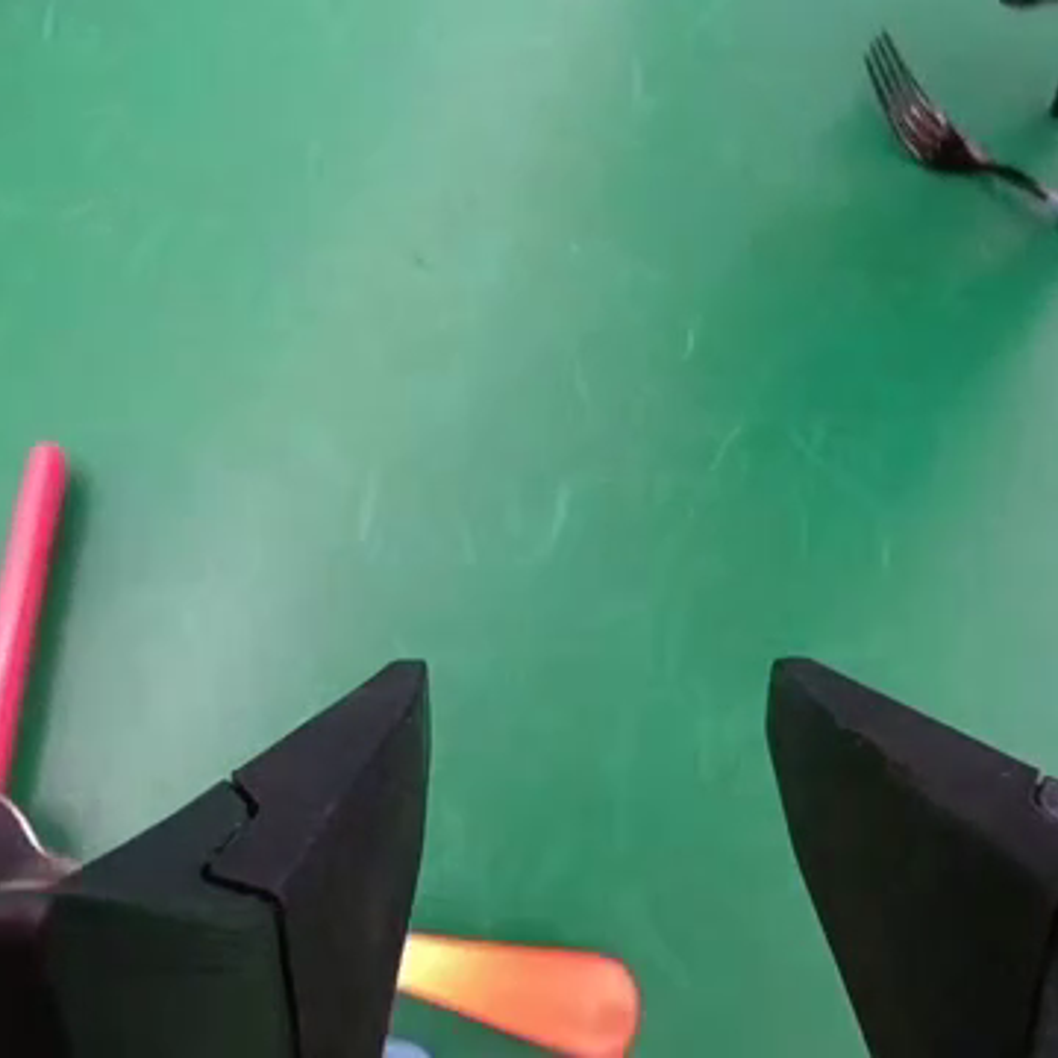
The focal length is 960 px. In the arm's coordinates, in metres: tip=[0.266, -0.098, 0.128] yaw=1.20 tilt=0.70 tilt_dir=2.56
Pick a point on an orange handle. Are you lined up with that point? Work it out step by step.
Orange handle: at (506, 997)
Where the gripper would land if lowered straight down: (463, 788)
Error right in the picture ~ 0.009 m
Error up in the picture ~ -0.046 m
Picture right, in the arm's axes = (cos(yaw), sin(yaw)) = (cos(1.20), sin(1.20)) = (0.362, 0.932)
Picture up, in the arm's axes = (-sin(yaw), cos(yaw)) = (-0.932, 0.362)
Move = error right * picture right + error up * picture up = 0.009 * (0.362, 0.932) + (-0.046) * (-0.932, 0.362) = (0.046, -0.008) m
New position = tip + move = (0.266, -0.098) + (0.046, -0.008) = (0.312, -0.106) m
Distance to move = sqrt(0.046**2 + (-0.008)**2) = 0.047 m
Lined up (within 0.02 m)? 0.047 >= 0.02, so no
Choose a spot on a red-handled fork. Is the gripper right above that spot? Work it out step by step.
Red-handled fork: at (7, 636)
Where the gripper would land if lowered straight down: (463, 788)
Error right in the picture ~ -0.105 m
Error up in the picture ~ 0.031 m
Picture right, in the arm's axes = (cos(yaw), sin(yaw)) = (cos(1.20), sin(1.20)) = (0.362, 0.932)
Picture up, in the arm's axes = (-sin(yaw), cos(yaw)) = (-0.932, 0.362)
Move = error right * picture right + error up * picture up = -0.105 * (0.362, 0.932) + 0.031 * (-0.932, 0.362) = (-0.067, -0.087) m
New position = tip + move = (0.266, -0.098) + (-0.067, -0.087) = (0.199, -0.185) m
Distance to move = sqrt((-0.067)**2 + (-0.087)**2) = 0.110 m
Lined up (within 0.02 m)? 0.110 >= 0.02, so no
